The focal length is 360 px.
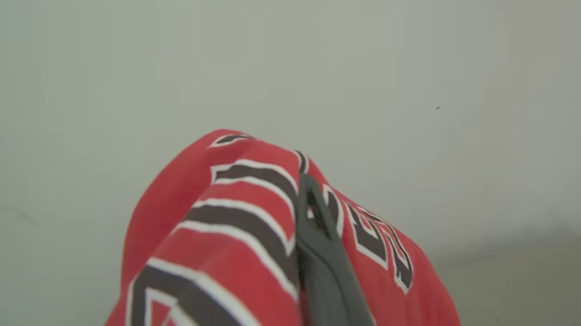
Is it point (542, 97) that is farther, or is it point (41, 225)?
point (542, 97)

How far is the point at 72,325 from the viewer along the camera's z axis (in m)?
0.432

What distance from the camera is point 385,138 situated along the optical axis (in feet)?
1.551

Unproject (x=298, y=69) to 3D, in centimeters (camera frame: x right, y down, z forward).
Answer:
(0.8, -10.6, 40.2)

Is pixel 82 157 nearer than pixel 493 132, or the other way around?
pixel 82 157

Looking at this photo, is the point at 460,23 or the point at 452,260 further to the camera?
the point at 452,260

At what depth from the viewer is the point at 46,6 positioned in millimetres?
309

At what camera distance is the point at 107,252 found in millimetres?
411

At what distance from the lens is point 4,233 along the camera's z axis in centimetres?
36.7

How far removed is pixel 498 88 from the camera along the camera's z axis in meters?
0.498

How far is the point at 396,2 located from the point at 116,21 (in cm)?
30.0

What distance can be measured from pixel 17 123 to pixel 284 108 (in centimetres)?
26.7

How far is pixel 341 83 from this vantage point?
0.424 m

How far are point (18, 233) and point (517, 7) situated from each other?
65.8 cm

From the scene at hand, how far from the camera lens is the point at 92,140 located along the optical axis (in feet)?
1.189

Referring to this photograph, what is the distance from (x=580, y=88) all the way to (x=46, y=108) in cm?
72.9

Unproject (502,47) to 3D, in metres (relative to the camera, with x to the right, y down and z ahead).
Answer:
(0.287, -0.157, 0.473)
